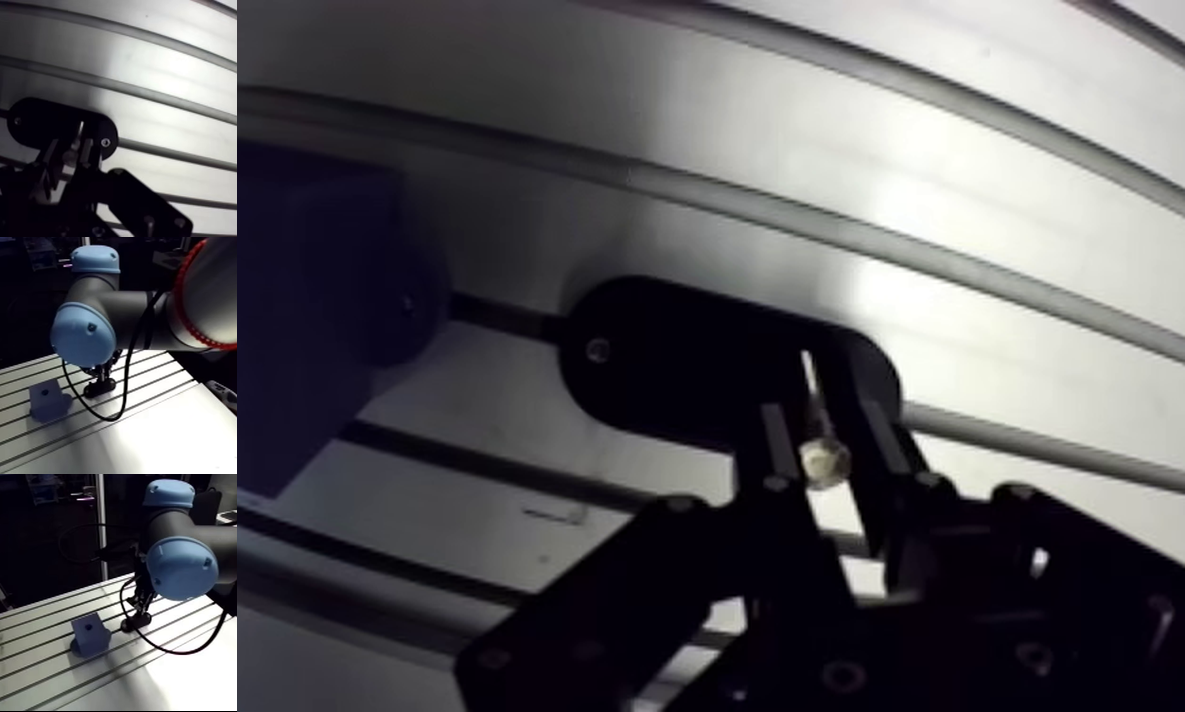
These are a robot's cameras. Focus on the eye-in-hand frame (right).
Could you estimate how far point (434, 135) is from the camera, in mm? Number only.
198
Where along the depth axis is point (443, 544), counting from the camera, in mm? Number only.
232
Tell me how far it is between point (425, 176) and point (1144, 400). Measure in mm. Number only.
255
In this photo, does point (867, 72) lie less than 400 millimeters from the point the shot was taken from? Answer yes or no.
yes
